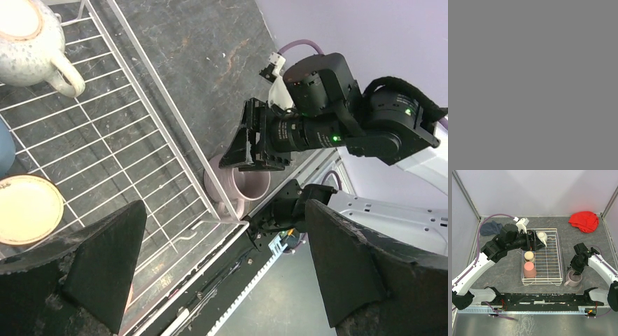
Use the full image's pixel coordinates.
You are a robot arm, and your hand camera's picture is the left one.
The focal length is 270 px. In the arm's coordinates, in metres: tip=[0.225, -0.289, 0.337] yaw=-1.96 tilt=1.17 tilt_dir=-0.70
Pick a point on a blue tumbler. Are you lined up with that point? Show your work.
Blue tumbler: pixel (3, 153)
Where the gripper would land if lowered vertically: (96, 214)
Error right in the image: about -0.110 m
Error up in the image: about 0.055 m
Image right, in the arm's axes = (cos(yaw), sin(yaw)) = (cos(-1.96), sin(-1.96)) = (-0.379, -0.925)
Image up, in the arm's axes = (-sin(yaw), cos(yaw)) = (0.925, -0.379)
Move = error right * image right + error up * image up = -0.110 * (-0.379, -0.925) + 0.055 * (0.925, -0.379) = (0.093, 0.081) m
Target = tip + move = (0.225, -0.289) + (0.093, 0.081) = (0.318, -0.208) m
Distance to move = sqrt(0.093^2 + 0.081^2) = 0.123 m
Lined up (within 0.02 m)? 0.123 >= 0.02, so no
